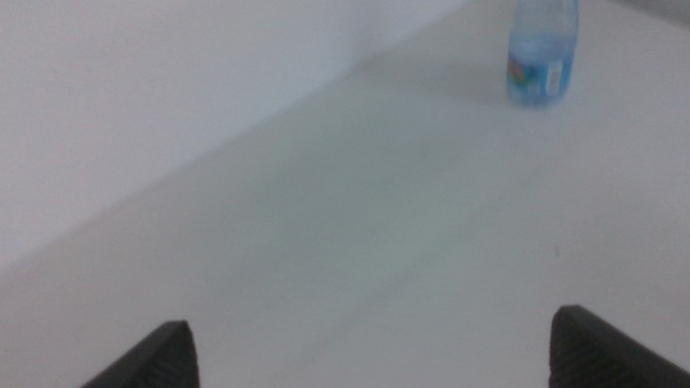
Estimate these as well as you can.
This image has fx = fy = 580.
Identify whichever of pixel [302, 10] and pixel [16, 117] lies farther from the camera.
pixel [302, 10]

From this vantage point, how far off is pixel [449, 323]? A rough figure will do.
roughly 47cm

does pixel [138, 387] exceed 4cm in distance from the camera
yes

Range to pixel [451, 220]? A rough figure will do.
roughly 54cm

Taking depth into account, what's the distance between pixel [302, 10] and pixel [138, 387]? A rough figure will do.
roughly 57cm

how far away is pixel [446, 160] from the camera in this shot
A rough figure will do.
roughly 60cm

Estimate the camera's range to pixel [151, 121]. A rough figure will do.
roughly 58cm

